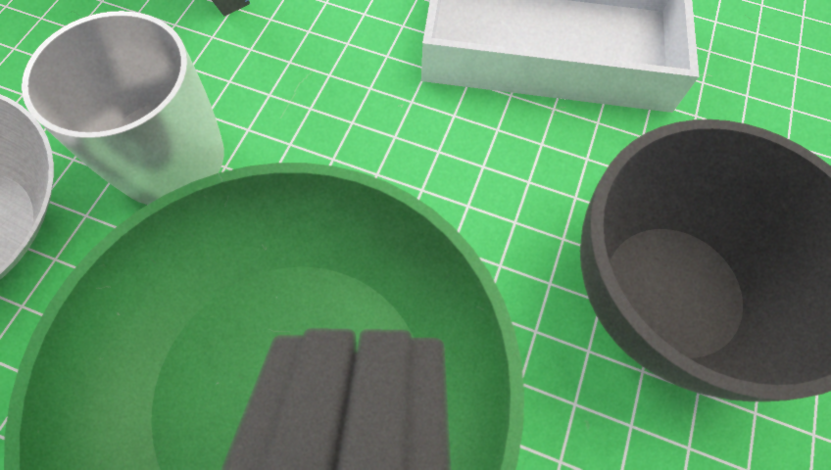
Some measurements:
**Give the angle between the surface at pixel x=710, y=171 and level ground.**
72 deg.

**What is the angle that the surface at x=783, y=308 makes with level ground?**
59 deg.

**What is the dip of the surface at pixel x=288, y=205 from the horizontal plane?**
55 deg.

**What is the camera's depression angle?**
66 deg.

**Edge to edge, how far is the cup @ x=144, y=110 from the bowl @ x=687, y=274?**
136 mm.

